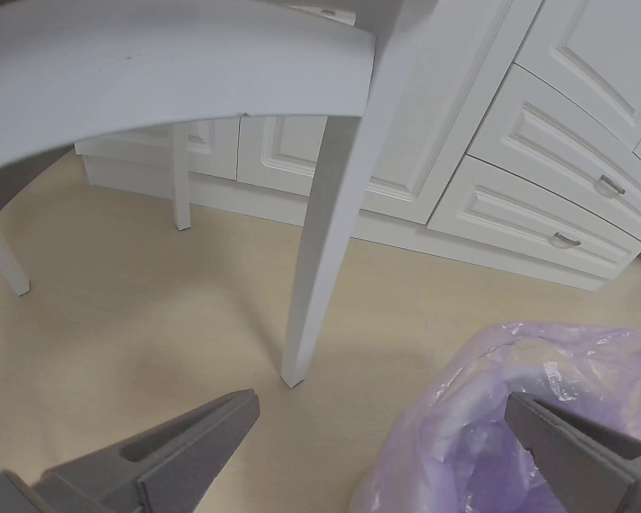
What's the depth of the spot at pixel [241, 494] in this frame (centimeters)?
The spot at pixel [241, 494] is at a depth of 25.4 centimeters.
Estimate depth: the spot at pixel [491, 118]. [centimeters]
From the viewpoint of this photo, the spot at pixel [491, 118] is 38.3 centimeters away.
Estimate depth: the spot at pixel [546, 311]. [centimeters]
The spot at pixel [546, 311] lies at roughly 55.8 centimeters from the camera.
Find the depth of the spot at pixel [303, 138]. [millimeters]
The distance between the lens and the spot at pixel [303, 138] is 465 millimeters.
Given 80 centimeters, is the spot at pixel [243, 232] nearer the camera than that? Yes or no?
yes
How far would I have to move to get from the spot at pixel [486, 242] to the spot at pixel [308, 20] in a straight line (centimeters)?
The straight-line distance between the spot at pixel [486, 242] and the spot at pixel [308, 20] is 63.3 centimeters.
